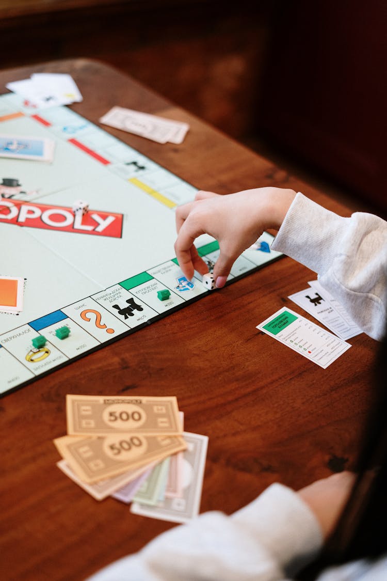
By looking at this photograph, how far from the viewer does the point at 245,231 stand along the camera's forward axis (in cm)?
100

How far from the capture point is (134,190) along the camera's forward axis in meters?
1.27

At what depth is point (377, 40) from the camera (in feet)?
8.76

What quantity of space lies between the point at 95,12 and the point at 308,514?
7.65ft

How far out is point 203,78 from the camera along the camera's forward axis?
3023 millimetres

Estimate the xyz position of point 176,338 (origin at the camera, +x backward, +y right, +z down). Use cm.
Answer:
(-94, -3, 8)

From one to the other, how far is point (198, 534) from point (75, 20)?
2318 millimetres

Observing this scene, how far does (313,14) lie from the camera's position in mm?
2875

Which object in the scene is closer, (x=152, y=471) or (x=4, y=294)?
(x=152, y=471)

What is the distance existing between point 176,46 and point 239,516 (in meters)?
2.57

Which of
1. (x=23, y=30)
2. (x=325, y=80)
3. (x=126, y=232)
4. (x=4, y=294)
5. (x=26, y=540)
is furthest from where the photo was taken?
(x=325, y=80)

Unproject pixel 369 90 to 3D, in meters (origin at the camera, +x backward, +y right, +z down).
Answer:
(-2.78, 0.82, -0.94)

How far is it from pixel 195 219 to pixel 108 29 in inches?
73.8

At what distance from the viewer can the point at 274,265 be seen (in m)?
1.14

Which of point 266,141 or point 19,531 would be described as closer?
point 19,531

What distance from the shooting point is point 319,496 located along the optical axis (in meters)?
0.72

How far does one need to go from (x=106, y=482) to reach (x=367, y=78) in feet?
8.36

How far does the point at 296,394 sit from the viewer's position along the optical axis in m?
0.88

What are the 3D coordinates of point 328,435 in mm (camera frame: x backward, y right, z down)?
(-827, 189, 202)

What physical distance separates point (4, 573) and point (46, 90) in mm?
1272

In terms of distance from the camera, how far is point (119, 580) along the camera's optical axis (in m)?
0.58

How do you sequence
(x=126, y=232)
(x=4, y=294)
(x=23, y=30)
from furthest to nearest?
(x=23, y=30) → (x=126, y=232) → (x=4, y=294)

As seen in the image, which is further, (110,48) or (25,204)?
(110,48)
